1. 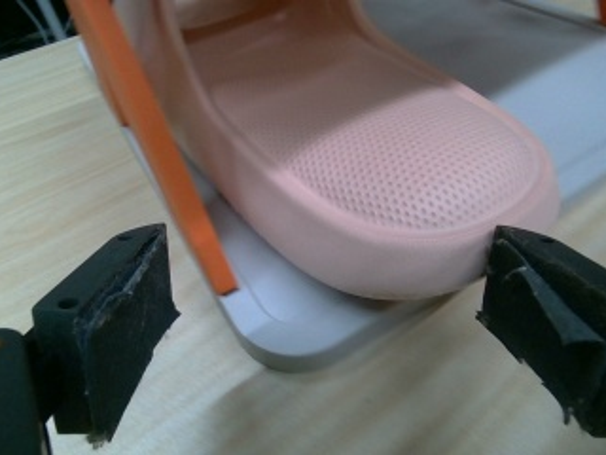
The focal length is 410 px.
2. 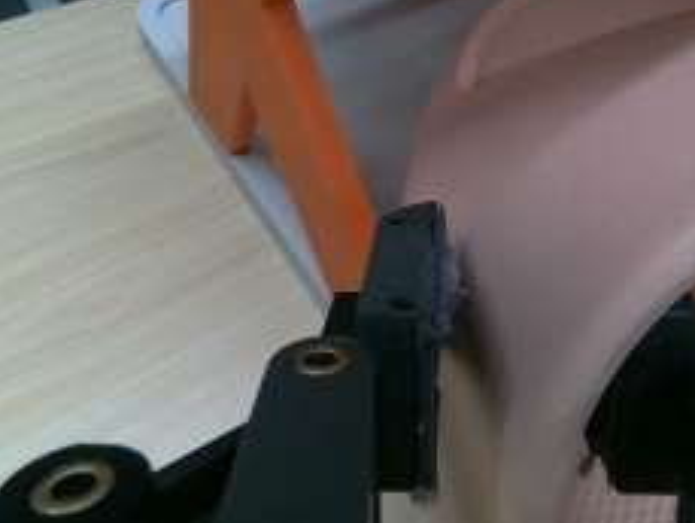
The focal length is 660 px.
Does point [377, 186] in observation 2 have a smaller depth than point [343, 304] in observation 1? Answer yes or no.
No
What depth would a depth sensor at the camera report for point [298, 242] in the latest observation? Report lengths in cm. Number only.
19.0
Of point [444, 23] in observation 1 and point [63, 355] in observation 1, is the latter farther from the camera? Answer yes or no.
No
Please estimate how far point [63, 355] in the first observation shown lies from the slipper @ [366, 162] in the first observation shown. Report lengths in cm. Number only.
8.6
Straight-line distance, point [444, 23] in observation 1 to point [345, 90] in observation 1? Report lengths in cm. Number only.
13.7
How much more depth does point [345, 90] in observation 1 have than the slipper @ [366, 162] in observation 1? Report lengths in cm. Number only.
2.2
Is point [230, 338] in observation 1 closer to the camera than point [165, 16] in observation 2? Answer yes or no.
Yes
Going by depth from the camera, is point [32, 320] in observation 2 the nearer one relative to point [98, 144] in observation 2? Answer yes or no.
Yes
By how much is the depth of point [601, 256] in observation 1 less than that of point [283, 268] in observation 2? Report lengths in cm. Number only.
5.5
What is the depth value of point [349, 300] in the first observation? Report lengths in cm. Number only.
12.3
